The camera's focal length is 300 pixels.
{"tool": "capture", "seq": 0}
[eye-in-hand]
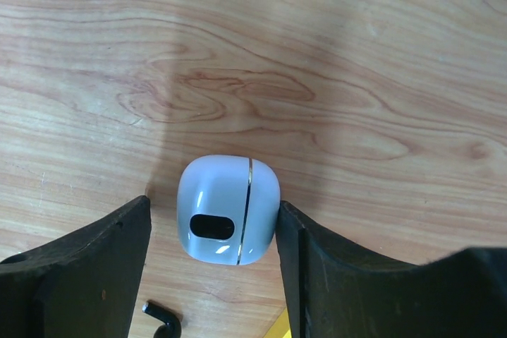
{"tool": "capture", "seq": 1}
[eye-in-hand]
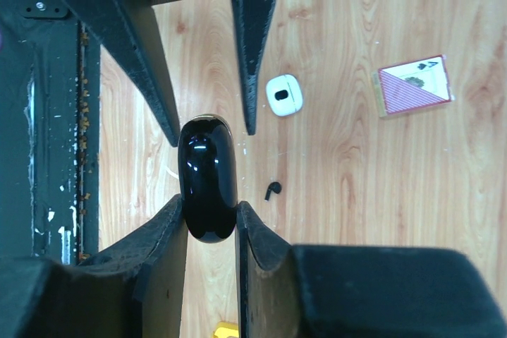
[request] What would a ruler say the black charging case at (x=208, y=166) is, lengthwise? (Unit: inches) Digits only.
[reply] 2.0
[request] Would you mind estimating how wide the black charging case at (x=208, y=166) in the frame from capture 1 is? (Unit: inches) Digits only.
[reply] 0.9
